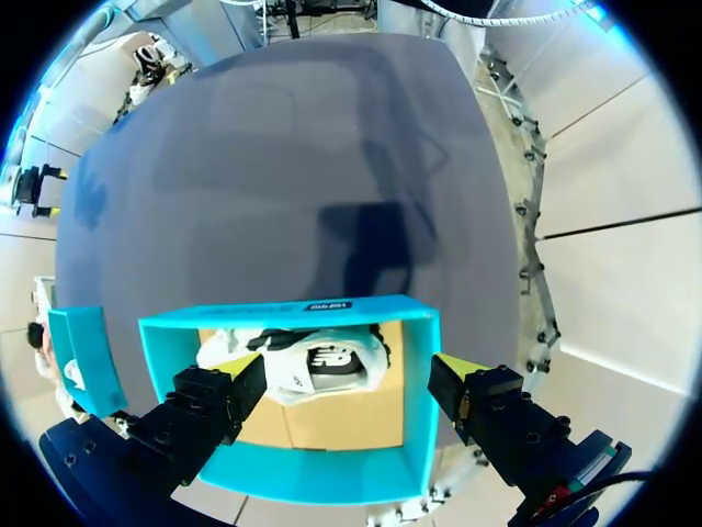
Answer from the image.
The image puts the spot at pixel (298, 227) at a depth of 35.2cm.
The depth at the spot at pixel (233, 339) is 28.2cm.
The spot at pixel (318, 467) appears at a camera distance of 29.3cm.
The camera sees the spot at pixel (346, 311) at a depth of 24.0cm.
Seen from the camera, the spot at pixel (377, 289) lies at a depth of 34.9cm.
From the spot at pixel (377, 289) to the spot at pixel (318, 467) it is 33.5cm.
